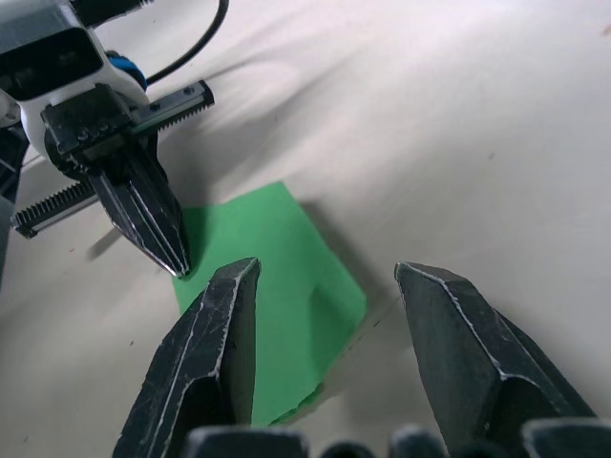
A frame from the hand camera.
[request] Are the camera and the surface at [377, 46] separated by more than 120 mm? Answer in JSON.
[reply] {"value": true}
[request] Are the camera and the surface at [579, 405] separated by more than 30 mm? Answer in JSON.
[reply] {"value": true}
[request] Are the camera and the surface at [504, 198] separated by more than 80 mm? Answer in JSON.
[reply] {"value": true}
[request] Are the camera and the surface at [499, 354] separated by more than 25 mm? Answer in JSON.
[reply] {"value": true}
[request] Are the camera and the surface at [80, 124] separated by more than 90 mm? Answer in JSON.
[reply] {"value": true}
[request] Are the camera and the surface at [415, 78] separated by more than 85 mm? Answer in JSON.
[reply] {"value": true}
